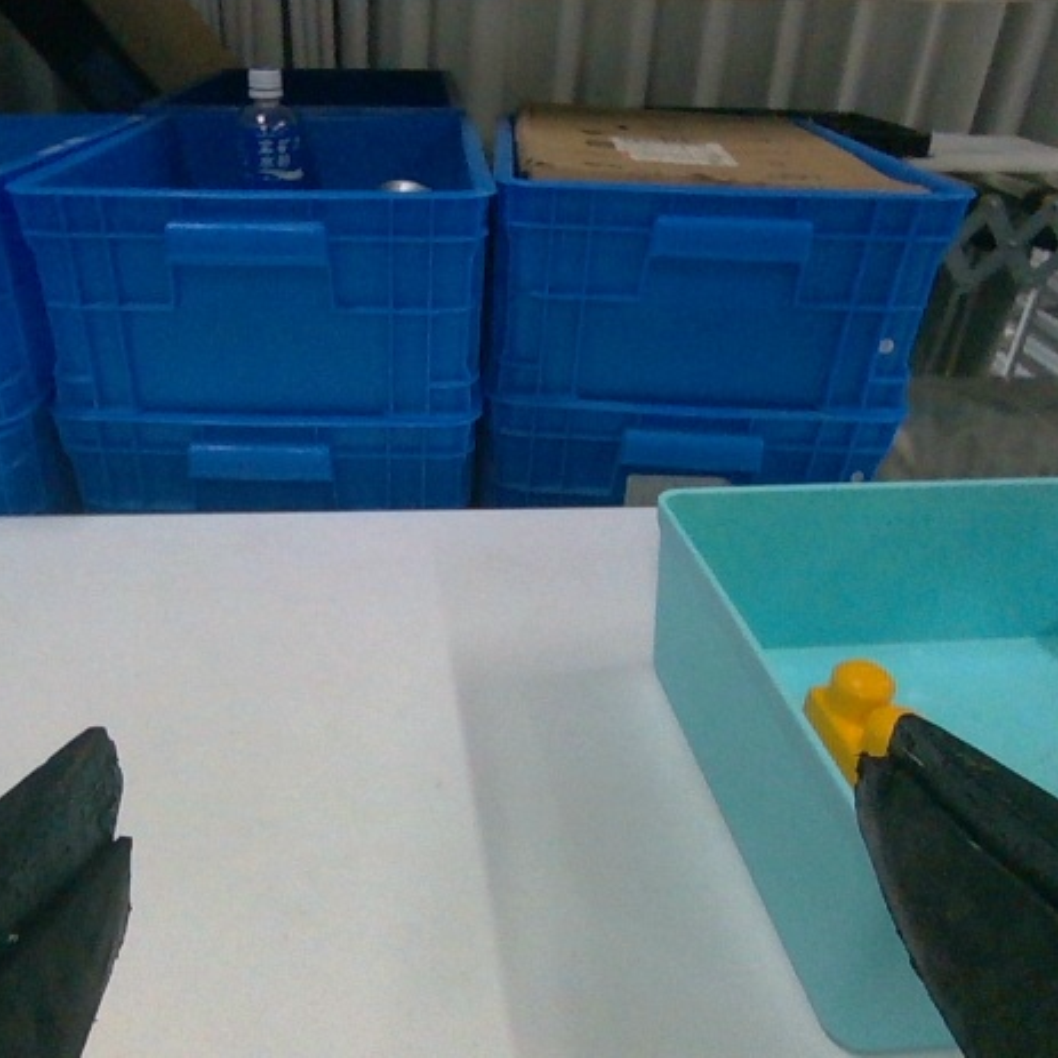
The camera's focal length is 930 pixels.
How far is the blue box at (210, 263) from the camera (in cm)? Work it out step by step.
Actual size ≈ 29.3 cm
Opposite edges: (37, 263), (483, 263)
Size in pixels = 483 - 37 = 446 px
Distance from the camera = focal length × actual size / size in pixels = 930 × 29.3 / 446 = 61.1 cm
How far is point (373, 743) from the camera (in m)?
0.45
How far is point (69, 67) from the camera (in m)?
1.29
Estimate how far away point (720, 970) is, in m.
0.35
